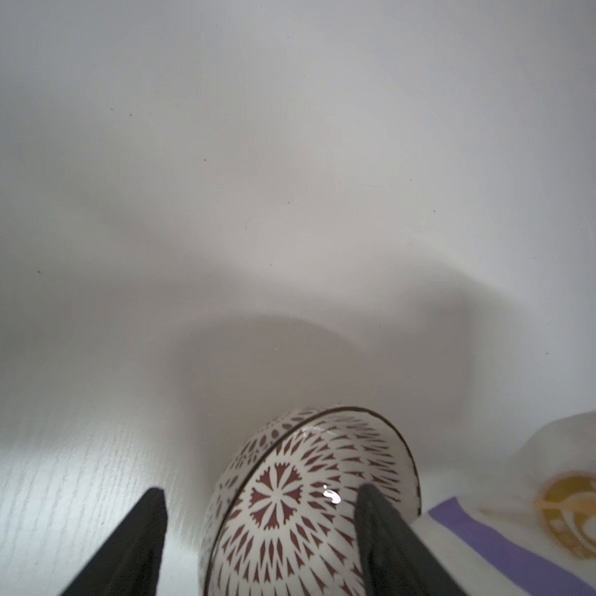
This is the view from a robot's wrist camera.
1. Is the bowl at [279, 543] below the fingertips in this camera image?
Yes.
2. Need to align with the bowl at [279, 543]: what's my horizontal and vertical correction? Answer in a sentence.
The gripper is lined up with the bowl at [279, 543] once it moves 7 mm to the right and 85 mm down.
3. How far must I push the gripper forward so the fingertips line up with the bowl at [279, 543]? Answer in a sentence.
In the gripper's forward direction, the gap from the tips to the bowl at [279, 543] measures 35 mm.
